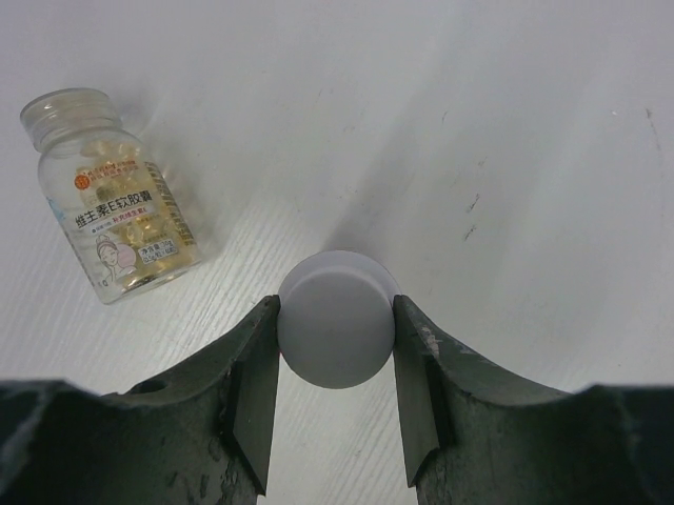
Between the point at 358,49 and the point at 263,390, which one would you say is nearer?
the point at 263,390

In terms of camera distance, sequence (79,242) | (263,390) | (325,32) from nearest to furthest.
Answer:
1. (263,390)
2. (79,242)
3. (325,32)

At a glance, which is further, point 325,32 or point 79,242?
point 325,32

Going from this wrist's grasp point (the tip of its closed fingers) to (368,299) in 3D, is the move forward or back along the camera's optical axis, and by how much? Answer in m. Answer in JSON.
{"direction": "back", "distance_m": 0.019}

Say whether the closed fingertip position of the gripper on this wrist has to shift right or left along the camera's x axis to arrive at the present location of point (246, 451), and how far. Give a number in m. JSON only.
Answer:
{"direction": "left", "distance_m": 0.019}

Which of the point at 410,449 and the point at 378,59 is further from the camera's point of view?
the point at 378,59

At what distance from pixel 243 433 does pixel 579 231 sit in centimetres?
21.6

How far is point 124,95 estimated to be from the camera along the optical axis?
0.718 feet

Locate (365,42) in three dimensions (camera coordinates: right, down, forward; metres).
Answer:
(0.012, -0.114, 0.222)

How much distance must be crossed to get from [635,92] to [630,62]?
17 mm

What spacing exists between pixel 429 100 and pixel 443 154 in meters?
0.030

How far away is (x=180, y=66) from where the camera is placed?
0.219 m

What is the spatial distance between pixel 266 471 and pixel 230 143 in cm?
16.6

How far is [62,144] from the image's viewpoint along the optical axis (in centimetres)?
18.0

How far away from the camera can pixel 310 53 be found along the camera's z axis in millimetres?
221

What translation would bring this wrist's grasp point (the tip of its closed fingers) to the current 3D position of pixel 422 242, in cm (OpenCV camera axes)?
(4.6, -2.4, 7.8)

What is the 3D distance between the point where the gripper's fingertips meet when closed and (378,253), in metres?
0.083

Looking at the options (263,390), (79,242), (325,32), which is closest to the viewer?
(263,390)

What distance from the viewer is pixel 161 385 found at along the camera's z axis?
0.245 feet

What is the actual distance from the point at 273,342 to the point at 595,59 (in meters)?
0.233

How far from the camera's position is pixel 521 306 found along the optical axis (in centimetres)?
23.1

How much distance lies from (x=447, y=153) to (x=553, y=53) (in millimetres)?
81

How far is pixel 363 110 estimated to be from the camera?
0.223 metres

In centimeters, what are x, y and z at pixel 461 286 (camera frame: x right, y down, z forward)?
(6.6, 1.9, 22.9)

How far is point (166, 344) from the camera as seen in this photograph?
0.226 m

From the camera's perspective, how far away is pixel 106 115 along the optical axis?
0.194m

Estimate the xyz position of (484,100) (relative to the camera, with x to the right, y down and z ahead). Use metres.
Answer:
(0.078, -0.083, 0.225)
